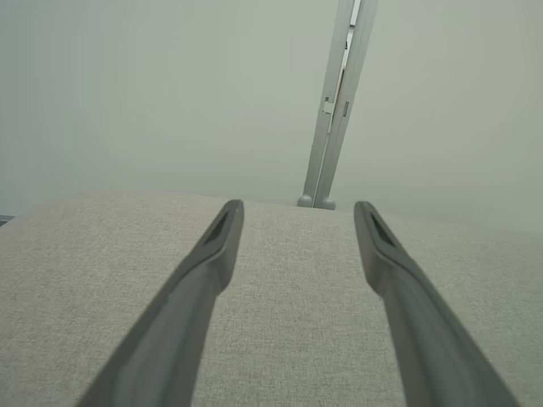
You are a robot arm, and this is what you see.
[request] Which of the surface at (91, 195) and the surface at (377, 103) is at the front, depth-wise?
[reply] surface at (91, 195)
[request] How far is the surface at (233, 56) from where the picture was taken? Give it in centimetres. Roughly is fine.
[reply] 60
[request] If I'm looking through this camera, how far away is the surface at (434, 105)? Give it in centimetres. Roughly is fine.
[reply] 63
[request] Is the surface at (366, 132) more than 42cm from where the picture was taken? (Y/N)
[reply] Y
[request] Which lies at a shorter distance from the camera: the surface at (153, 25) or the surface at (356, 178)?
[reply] surface at (153, 25)
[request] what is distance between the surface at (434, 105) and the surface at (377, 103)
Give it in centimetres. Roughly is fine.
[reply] 14
